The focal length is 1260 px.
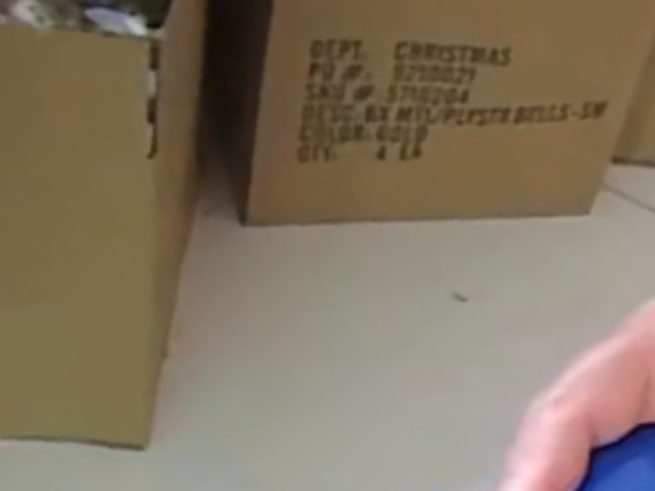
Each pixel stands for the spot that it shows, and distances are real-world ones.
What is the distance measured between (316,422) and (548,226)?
24.5cm

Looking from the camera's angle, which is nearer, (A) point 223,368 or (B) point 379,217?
(A) point 223,368

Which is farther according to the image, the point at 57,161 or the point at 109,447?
the point at 109,447

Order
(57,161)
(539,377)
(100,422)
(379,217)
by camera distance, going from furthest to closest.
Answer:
(379,217) → (539,377) → (100,422) → (57,161)

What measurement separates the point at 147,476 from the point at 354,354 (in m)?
0.137

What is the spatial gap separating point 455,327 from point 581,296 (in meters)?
0.088

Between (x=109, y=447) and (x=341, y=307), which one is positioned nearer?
(x=109, y=447)

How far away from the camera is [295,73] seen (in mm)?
707

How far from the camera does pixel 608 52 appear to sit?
0.736 meters

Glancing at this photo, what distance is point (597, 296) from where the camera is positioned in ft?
2.500

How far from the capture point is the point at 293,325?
2.354 ft

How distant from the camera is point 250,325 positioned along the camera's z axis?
2.336ft

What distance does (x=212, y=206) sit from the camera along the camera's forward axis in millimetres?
777

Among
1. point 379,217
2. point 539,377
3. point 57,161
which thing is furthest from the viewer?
point 379,217

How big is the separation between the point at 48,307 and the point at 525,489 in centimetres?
34.5

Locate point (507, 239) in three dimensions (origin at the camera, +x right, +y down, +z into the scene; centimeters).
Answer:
(11.6, -0.4, 81.4)

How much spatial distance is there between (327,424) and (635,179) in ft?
1.060

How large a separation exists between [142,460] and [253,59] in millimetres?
220

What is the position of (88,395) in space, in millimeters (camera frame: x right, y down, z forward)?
(-116, 73, 627)

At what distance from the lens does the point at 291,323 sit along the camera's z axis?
71.9 centimetres

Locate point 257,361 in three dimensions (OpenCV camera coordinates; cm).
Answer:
(-3.8, 6.2, 69.1)

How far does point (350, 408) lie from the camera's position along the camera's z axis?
0.670 metres

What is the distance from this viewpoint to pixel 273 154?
2.471ft
